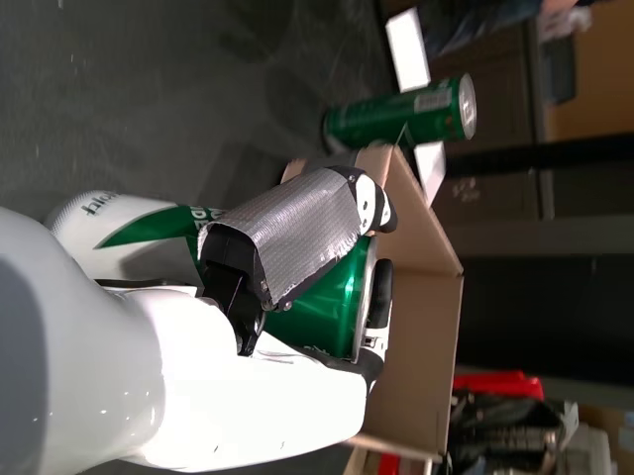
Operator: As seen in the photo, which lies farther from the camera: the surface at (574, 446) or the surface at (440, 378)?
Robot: The surface at (574, 446).
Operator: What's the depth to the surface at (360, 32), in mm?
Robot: 457 mm.
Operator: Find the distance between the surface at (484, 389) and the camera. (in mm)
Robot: 1155 mm.
